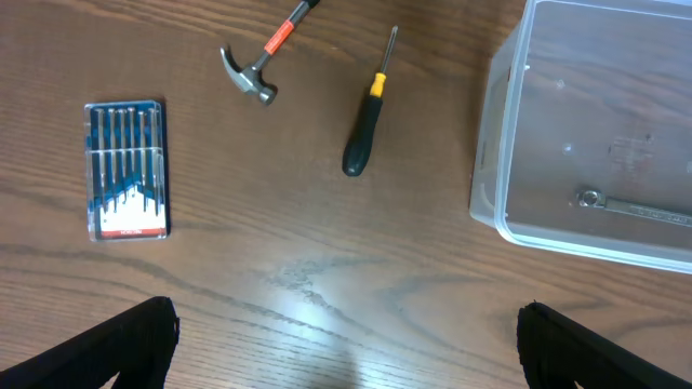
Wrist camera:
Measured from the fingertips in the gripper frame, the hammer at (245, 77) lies 0.098 meters left, 0.026 meters up and 0.278 meters forward.
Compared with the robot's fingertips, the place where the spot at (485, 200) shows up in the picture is higher.
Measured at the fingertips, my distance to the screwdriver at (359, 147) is 0.244 meters.
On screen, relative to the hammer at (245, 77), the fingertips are lower.
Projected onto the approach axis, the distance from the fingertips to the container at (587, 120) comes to 0.260 meters.
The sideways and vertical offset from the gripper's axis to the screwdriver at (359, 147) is 0.010 meters right and 0.032 meters down.
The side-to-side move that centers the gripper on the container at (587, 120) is 0.228 meters right.
